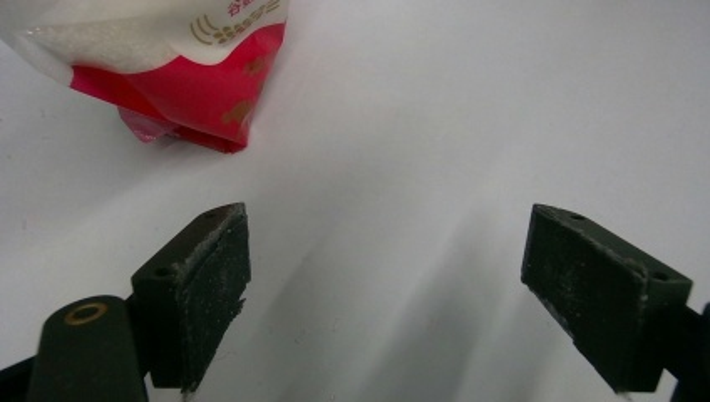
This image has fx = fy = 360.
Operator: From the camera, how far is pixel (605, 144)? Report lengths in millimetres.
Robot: 157 mm.
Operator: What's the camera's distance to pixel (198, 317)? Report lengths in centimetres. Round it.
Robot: 7 cm.
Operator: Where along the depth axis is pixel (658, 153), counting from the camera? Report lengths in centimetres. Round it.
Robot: 16 cm.
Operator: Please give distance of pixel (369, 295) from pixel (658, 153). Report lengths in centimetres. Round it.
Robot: 14 cm.
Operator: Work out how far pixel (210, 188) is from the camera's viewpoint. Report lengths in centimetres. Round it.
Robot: 14 cm.
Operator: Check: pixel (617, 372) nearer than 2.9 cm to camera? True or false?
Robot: False.
